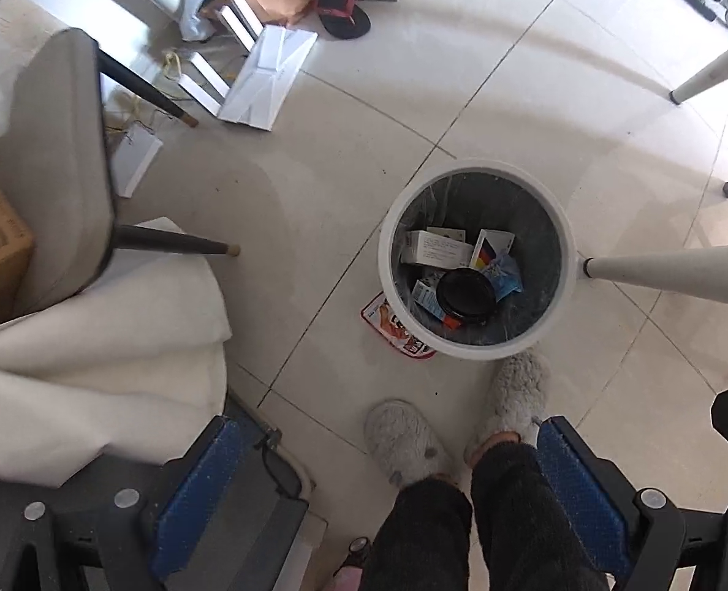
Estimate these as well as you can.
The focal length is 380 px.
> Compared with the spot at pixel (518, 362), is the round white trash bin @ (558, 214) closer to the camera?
yes
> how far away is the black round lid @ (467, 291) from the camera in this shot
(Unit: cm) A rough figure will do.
53 centimetres from the camera.
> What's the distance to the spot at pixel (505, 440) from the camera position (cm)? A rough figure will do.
Close to 59 centimetres.
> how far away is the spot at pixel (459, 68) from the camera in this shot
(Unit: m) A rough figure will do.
Its depth is about 0.68 metres.
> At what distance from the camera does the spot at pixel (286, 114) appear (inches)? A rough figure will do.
The depth is 28 inches.
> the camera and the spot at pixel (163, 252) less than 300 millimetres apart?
no
